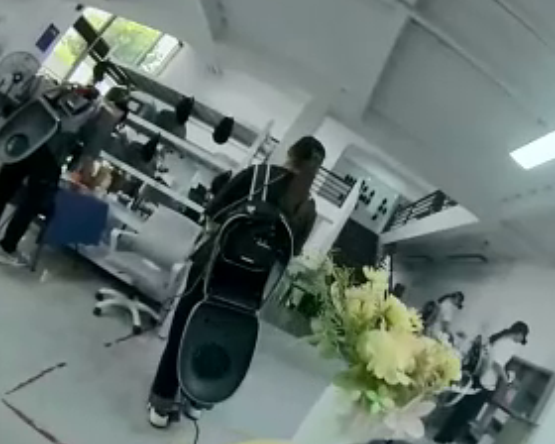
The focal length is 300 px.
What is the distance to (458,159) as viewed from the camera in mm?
2882

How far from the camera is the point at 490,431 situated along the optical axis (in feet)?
6.658

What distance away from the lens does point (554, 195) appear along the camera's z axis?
81.45 inches

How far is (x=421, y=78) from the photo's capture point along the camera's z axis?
2332 mm

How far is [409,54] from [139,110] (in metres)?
2.463

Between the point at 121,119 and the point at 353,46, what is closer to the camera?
the point at 353,46

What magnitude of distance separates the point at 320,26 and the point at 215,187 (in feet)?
5.498

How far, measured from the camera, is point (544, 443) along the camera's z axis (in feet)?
5.265

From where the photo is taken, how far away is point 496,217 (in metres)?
2.882

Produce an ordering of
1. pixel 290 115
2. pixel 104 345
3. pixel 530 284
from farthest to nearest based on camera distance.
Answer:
pixel 290 115, pixel 530 284, pixel 104 345

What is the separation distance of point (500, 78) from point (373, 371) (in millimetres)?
2329

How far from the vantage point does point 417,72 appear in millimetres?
2309

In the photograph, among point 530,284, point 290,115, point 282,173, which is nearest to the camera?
point 282,173

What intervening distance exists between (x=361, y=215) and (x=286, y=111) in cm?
301.9

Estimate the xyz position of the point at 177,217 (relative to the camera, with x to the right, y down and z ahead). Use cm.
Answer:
(-83.6, -5.5, 263.4)

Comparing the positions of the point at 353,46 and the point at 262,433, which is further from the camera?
the point at 353,46

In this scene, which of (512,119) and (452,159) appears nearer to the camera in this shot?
(512,119)

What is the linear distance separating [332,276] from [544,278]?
4174 millimetres

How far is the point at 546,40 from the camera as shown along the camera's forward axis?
125.1cm

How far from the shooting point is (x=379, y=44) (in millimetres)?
2116

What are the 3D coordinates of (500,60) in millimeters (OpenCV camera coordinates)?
(1388, -1210, 1625)

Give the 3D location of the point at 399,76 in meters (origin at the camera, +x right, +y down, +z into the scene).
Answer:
(0.994, -1.355, 2.503)

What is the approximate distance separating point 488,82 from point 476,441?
3501 millimetres
